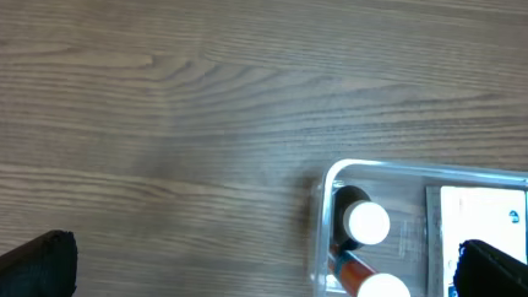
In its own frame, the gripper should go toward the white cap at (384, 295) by 3.0 inches right and 5.5 inches down.
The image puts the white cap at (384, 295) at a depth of 9.8 inches.
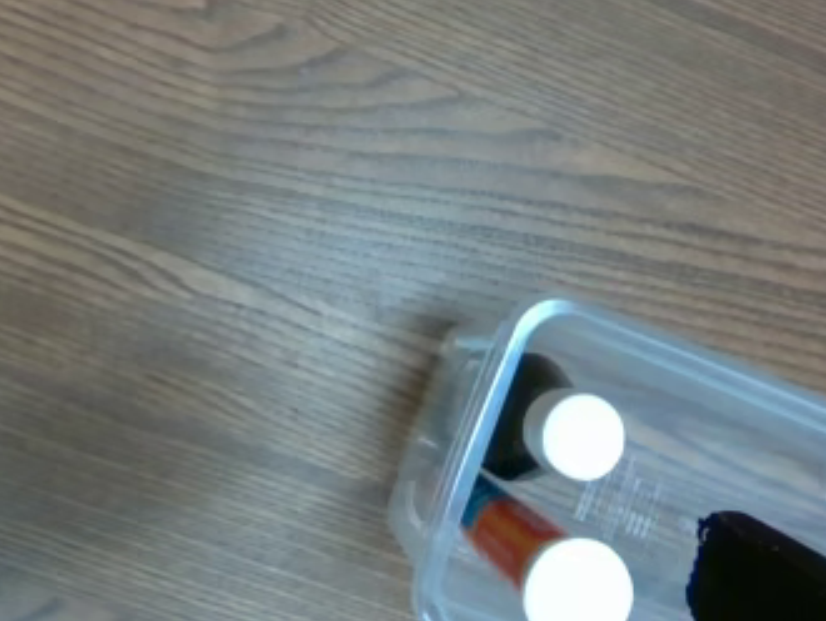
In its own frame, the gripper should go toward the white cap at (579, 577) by 3.4 inches right and 5.0 inches down.
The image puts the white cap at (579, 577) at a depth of 9.8 inches.
